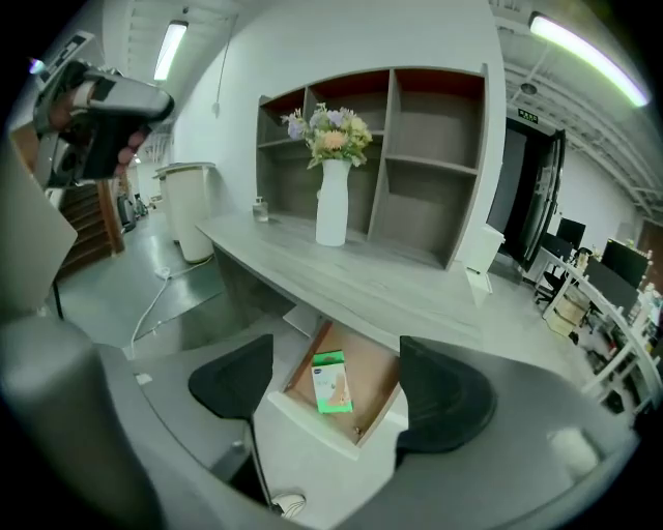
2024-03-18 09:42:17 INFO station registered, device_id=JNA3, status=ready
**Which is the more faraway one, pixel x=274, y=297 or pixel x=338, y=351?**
pixel x=274, y=297

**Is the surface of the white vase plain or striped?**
Plain

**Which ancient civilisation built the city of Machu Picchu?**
Machu Picchu was built by the Inca civilisation.

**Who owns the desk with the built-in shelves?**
The photo does not show who owns the desk.

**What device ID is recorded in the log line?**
The recorded device ID is JNA3.

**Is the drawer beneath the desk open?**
Yes, it is open.

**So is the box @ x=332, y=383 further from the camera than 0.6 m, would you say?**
no

